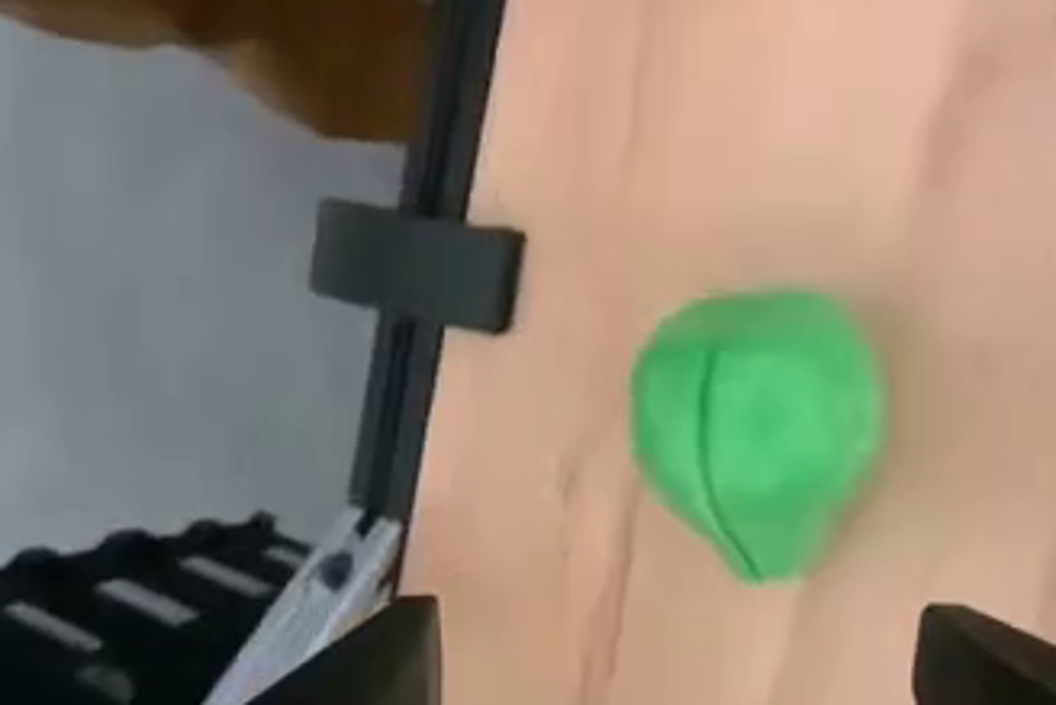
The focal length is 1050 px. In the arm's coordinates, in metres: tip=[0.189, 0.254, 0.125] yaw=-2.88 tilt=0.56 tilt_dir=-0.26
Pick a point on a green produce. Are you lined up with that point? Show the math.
Green produce: pixel (758, 429)
Spot straight below the gripper: (902, 509)
Offset right in the picture ~ -0.018 m
Offset up in the picture ~ 0.019 m
Picture right, in the arm's axes = (cos(yaw), sin(yaw)) = (cos(-2.88), sin(-2.88)) = (-0.966, -0.259)
Picture up, in the arm's axes = (-sin(yaw), cos(yaw)) = (0.259, -0.966)
Move = offset right * picture right + offset up * picture up = -0.018 * (-0.966, -0.259) + 0.019 * (0.259, -0.966) = (0.022, -0.014) m
Goal = tip + move = (0.189, 0.254) + (0.022, -0.014) = (0.211, 0.240) m
Distance to move = sqrt(0.022**2 + (-0.014)**2) = 0.026 m
Lined up (within 0.02 m)? 0.026 >= 0.02, so no
